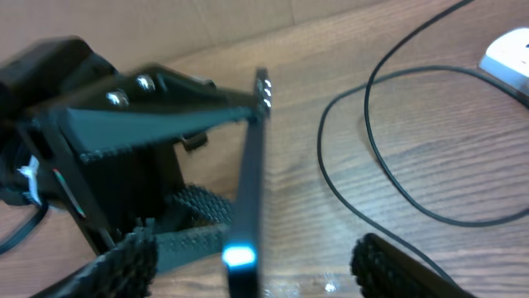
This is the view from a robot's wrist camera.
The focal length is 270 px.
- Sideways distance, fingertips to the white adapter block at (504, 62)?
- 26.9 centimeters to the right.
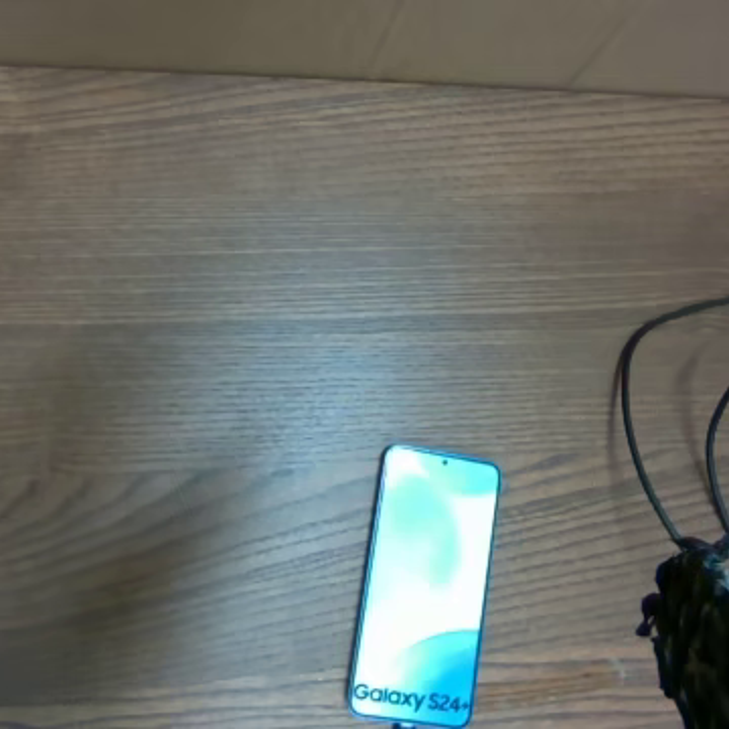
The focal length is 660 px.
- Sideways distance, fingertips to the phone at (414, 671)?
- 6.6 centimeters to the right.
